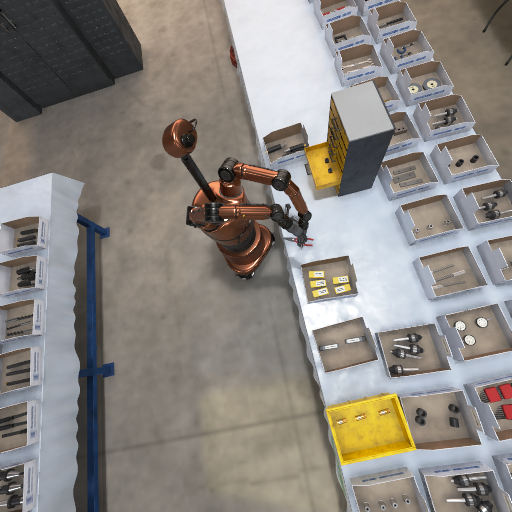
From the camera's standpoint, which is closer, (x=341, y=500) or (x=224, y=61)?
(x=341, y=500)

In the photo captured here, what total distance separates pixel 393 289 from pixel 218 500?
84.23 inches

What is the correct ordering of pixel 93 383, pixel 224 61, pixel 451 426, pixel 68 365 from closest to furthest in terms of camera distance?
pixel 451 426 < pixel 68 365 < pixel 93 383 < pixel 224 61

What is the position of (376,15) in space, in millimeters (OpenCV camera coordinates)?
(963, -1921, 2271)

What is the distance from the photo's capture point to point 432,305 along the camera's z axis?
1.731 meters

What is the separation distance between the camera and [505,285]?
1.695 meters

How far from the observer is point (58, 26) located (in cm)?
313.0

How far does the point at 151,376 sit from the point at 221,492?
110.1 cm

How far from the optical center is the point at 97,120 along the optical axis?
374.9cm

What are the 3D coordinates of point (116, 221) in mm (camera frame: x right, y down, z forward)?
(-1581, -391, 3222)

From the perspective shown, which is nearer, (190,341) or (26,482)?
(26,482)

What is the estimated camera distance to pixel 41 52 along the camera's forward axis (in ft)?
10.929

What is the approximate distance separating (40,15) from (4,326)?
323.2cm

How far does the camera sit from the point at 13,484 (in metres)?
1.705

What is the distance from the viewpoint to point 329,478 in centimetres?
217.7

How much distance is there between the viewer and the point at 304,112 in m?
2.313

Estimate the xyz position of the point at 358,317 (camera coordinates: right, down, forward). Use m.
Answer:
(0.604, 0.363, 1.677)

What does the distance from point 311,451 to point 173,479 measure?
117.0 cm

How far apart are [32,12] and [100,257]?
2.640 meters

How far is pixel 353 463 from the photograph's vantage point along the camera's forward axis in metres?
1.568

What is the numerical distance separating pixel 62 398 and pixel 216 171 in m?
2.460

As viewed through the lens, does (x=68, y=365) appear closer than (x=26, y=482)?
No

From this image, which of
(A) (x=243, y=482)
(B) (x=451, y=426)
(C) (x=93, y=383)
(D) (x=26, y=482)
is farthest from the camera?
(C) (x=93, y=383)
